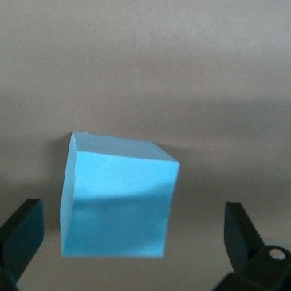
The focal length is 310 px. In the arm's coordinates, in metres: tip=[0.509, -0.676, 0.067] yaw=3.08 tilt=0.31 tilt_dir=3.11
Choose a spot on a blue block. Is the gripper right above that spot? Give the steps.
Blue block: at (120, 196)
Spot straight below the gripper: (134, 219)
Offset right in the image: about -0.008 m
Offset up in the image: about 0.016 m
Image right, in the arm's axes = (cos(yaw), sin(yaw)) = (cos(3.08), sin(3.08)) = (-0.998, 0.062)
Image up, in the arm's axes = (-sin(yaw), cos(yaw)) = (-0.062, -0.998)
Move = offset right * image right + offset up * image up = -0.008 * (-0.998, 0.062) + 0.016 * (-0.062, -0.998) = (0.007, -0.016) m
Target = tip + move = (0.509, -0.676) + (0.007, -0.016) = (0.516, -0.692) m
Distance to move = sqrt(0.007^2 + (-0.016)^2) = 0.017 m
Lined up (within 0.02 m)? 0.017 < 0.02, so yes
